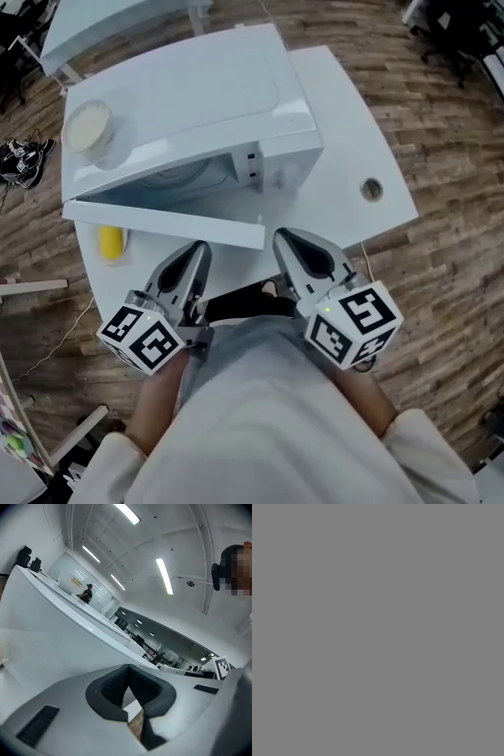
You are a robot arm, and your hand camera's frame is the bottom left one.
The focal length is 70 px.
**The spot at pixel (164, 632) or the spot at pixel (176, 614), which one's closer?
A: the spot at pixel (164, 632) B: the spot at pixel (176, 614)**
B: the spot at pixel (176, 614)

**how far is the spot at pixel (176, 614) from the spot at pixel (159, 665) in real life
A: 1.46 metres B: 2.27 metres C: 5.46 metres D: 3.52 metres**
B: 2.27 metres

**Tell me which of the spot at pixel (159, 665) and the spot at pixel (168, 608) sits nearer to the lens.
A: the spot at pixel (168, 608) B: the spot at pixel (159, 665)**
B: the spot at pixel (159, 665)

